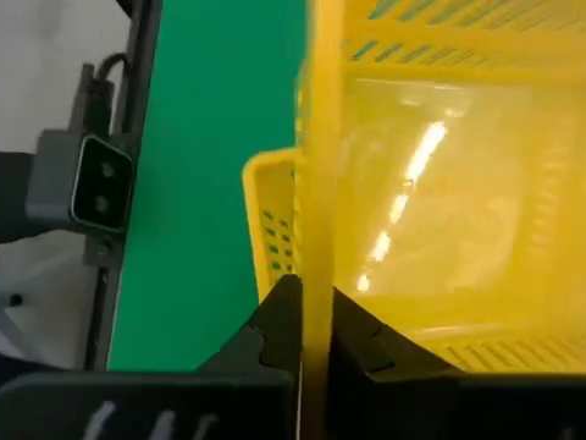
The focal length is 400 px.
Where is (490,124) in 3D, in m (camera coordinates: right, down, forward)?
(0.087, -0.043, 0.183)

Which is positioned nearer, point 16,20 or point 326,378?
point 326,378

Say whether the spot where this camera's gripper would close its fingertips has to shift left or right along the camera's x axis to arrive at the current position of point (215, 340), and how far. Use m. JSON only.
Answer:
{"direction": "left", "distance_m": 0.041}

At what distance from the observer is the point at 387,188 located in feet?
0.580

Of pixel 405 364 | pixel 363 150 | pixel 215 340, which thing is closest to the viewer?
pixel 405 364

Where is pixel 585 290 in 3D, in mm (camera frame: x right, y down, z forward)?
(133, 32, 190)

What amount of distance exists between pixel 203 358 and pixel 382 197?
4.63 inches

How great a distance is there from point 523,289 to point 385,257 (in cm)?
6.7

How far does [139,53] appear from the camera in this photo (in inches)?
9.23

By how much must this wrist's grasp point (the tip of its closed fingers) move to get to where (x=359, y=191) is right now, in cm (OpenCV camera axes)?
(2.7, -3.1, 6.4)

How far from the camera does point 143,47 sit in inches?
9.23

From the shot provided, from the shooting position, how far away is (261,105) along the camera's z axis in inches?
8.57

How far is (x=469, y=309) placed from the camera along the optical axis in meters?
0.184

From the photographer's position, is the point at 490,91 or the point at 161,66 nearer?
the point at 490,91

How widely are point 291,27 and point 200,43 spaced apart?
0.053 metres

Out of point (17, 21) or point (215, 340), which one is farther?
point (17, 21)

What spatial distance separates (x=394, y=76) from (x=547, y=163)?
0.081 metres

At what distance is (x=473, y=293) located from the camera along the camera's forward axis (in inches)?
7.23

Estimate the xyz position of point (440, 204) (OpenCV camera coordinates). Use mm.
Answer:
(64, -7, 180)

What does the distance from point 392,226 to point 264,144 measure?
82 millimetres

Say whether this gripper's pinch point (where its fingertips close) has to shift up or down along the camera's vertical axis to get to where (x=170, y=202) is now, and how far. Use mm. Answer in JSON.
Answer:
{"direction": "up", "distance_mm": 29}

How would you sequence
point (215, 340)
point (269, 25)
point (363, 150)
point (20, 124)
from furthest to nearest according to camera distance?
point (20, 124), point (269, 25), point (215, 340), point (363, 150)

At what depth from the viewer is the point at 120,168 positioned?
0.203 meters

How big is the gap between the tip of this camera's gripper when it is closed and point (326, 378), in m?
0.039

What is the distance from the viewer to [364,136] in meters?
0.174

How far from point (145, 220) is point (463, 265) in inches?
6.31

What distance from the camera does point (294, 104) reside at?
8.51 inches
